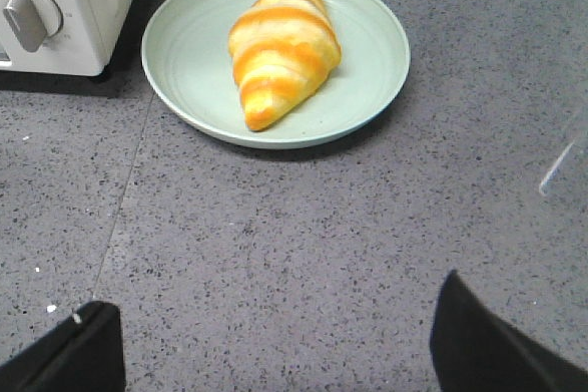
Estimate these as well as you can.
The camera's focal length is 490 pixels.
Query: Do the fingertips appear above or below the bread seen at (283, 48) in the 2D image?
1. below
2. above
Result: 1. below
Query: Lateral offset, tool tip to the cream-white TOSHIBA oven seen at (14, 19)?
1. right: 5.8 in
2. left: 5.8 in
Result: 2. left: 5.8 in
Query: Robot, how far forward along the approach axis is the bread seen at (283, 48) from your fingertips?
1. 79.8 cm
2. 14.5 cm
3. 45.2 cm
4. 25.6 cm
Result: 4. 25.6 cm
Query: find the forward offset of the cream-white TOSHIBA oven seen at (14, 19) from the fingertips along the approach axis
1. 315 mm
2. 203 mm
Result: 2. 203 mm
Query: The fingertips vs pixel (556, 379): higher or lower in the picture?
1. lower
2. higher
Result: 2. higher
